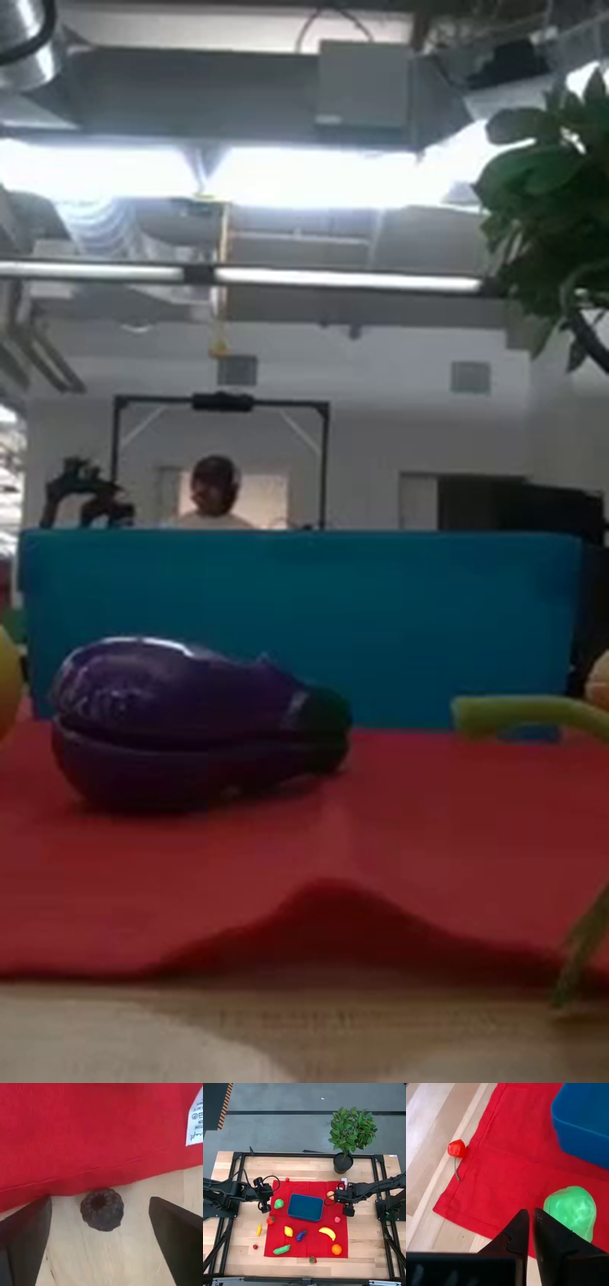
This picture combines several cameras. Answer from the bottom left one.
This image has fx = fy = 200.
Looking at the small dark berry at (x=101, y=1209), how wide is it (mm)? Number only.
23
